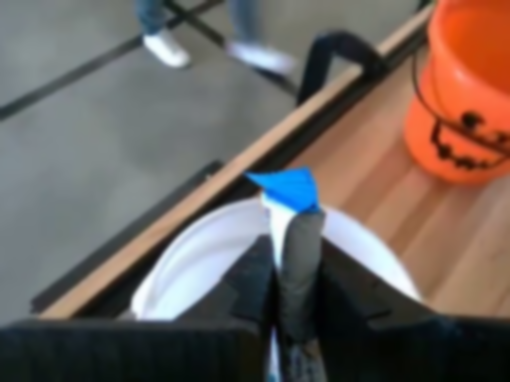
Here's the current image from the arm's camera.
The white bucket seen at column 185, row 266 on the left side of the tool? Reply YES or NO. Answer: YES
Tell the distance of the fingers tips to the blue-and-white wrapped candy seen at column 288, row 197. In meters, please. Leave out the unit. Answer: 0.030
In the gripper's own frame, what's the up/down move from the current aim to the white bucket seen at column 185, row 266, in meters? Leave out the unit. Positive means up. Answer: -0.055
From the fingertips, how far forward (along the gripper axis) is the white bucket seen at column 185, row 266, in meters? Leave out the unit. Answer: 0.081
